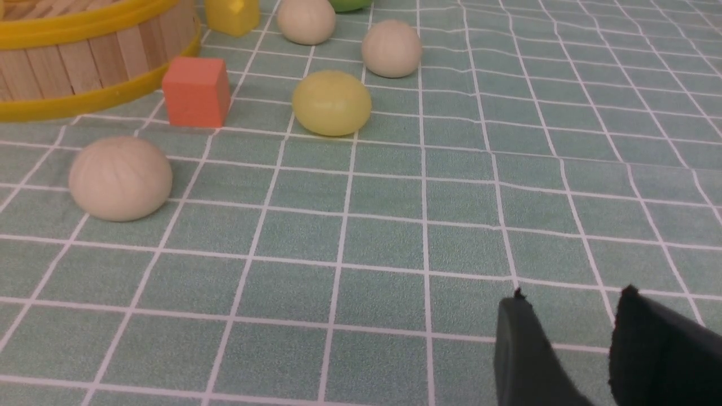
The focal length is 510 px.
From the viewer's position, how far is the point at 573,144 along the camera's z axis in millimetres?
383

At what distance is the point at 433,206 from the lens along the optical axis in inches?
12.82

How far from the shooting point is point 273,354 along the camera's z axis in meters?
0.247

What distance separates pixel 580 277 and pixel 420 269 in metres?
0.090

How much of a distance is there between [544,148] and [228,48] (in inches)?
11.16

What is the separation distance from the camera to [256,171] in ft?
1.117

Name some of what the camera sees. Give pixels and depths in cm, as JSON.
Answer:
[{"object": "yellow bun", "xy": [331, 102], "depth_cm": 35.2}]

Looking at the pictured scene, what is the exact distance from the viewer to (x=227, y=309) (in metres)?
0.263

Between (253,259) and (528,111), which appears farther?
(528,111)

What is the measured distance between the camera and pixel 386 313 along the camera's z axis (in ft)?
0.875

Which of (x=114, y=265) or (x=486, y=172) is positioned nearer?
(x=114, y=265)

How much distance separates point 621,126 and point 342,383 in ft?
0.995

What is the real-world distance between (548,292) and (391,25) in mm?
261

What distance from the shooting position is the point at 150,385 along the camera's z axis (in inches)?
9.14

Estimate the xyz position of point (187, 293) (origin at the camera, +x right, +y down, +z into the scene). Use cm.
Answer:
(-9.6, 4.2, 26.8)

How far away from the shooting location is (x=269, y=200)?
322 millimetres

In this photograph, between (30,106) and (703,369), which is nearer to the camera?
(703,369)

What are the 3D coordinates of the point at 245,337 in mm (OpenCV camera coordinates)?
(-62, 62, 252)
